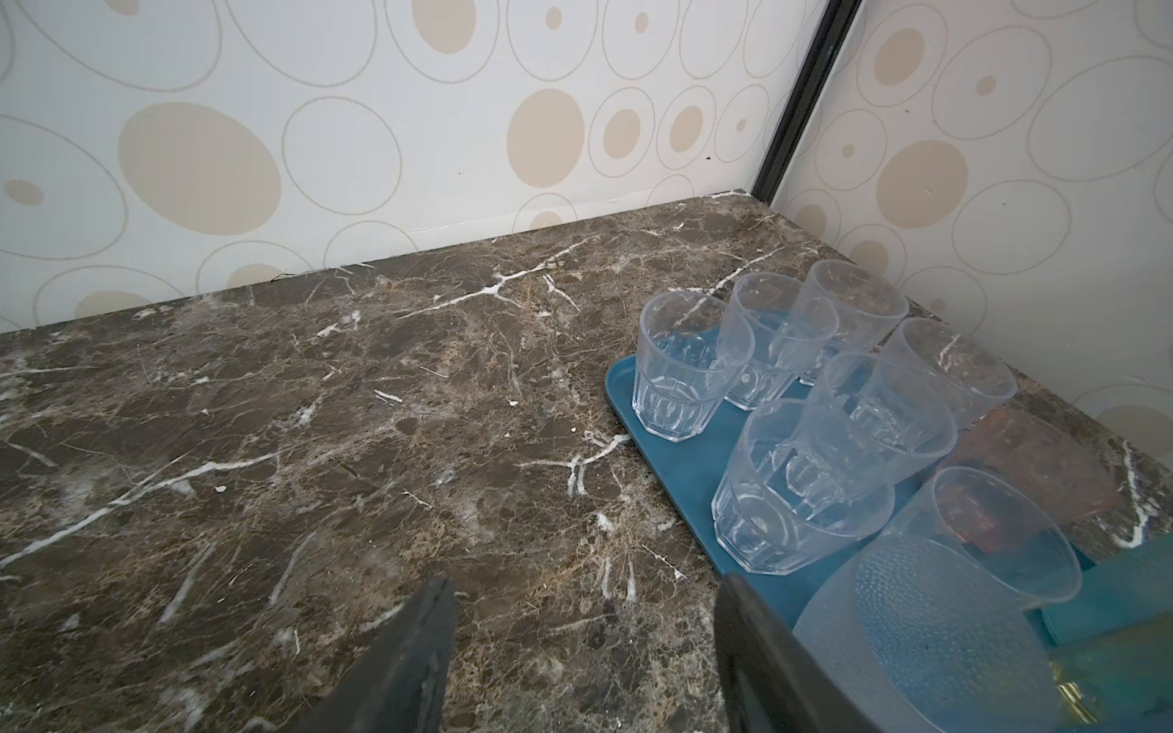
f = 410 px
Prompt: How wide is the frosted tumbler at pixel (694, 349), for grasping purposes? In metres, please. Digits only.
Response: 0.075

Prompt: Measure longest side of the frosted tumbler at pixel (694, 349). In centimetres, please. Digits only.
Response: 11.0

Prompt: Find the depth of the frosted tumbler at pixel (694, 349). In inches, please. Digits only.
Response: 13.9

